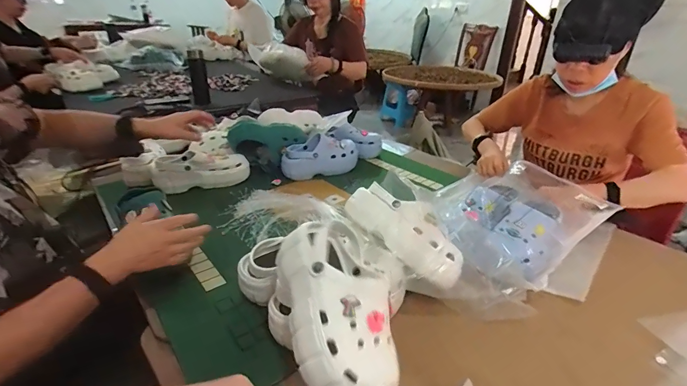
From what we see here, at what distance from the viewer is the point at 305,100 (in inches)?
67.25

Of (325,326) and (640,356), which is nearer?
(325,326)

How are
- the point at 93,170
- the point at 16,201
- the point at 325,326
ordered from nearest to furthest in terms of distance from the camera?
the point at 325,326, the point at 16,201, the point at 93,170

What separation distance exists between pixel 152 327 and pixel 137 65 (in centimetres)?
176.6

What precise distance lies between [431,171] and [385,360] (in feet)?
2.69

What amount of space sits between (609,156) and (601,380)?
603 millimetres

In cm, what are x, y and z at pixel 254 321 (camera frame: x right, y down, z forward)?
(-14.6, 21.2, 60.8)

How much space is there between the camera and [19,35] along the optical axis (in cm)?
210.4

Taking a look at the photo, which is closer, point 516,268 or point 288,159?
point 516,268

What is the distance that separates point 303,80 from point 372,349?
1.58 m

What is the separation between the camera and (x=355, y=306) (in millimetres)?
464

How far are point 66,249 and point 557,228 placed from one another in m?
0.95

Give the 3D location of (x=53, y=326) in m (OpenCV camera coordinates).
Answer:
(-0.388, 0.179, 0.494)

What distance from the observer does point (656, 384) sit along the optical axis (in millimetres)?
517

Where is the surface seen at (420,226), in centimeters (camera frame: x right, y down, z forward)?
(13.5, 6.0, 65.0)

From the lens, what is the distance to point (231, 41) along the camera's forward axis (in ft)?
8.39

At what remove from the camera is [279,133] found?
108.8 centimetres

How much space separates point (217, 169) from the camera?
3.332 feet

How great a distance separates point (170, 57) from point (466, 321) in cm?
193.6

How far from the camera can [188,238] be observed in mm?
632

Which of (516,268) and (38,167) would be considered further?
(38,167)

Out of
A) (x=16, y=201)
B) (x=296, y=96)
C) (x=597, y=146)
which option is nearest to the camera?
(x=16, y=201)

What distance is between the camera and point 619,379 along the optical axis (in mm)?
521
